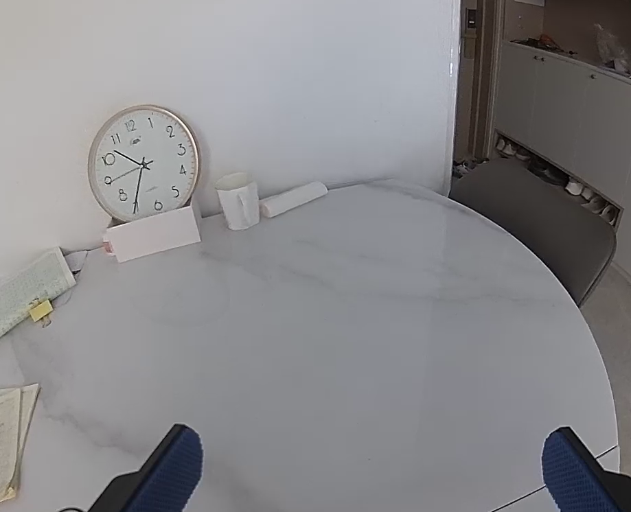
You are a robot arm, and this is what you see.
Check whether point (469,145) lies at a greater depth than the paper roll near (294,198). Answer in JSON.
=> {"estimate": true}
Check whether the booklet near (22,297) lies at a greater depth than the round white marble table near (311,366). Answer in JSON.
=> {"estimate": true}
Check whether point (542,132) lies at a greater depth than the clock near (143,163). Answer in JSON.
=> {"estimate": true}
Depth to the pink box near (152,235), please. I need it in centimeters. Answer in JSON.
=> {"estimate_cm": 81.5}
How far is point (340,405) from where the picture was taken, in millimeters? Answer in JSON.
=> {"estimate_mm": 490}
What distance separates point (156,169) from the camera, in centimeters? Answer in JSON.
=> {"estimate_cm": 81.5}
